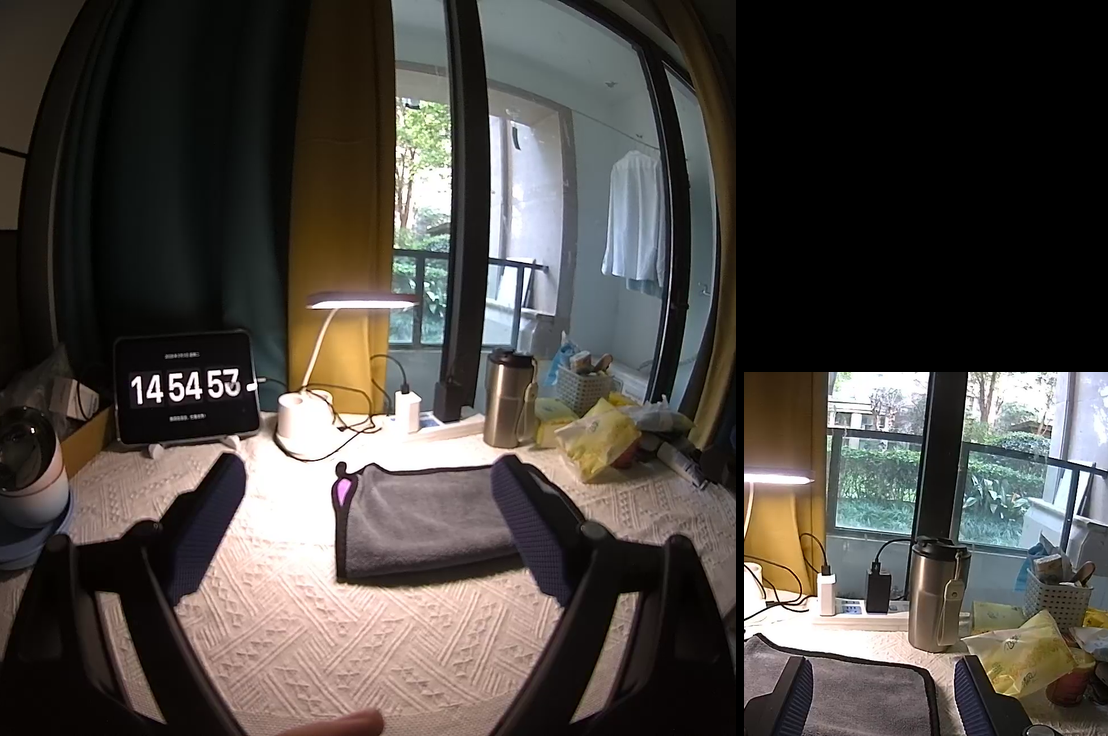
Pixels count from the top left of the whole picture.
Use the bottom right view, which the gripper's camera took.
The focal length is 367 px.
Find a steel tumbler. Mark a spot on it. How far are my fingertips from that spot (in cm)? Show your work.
Where the fingertips would meet: at (886, 668), depth ≈ 12.9 cm
Steel tumbler: at (939, 595), depth ≈ 51.7 cm
Ahead = object depth - fingertip depth = 51.7 - 12.9 = 38.8 cm
Right of the fingertips ≈ 7.9 cm
Down from the fingertips ≈ 0.3 cm
Total distance = √(ahead² + right² + down²) = √(38.8² + 7.9² + 0.3²) = 39.6 cm
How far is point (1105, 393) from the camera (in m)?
1.949
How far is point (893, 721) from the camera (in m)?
0.368
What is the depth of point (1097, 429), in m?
2.094
